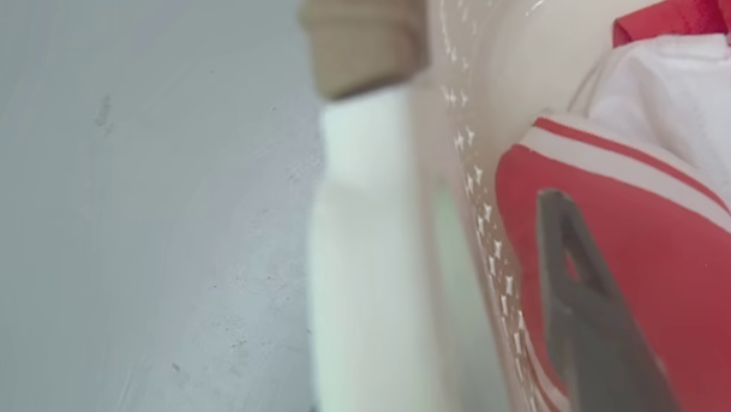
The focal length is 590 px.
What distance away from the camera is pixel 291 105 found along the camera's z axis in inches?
16.87

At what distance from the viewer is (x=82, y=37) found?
0.446 meters

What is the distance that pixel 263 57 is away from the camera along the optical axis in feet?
1.406

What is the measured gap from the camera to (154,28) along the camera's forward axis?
1.436 feet

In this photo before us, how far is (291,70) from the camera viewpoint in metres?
0.426

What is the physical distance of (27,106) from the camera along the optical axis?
1.495 feet

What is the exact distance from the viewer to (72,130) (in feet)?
1.491
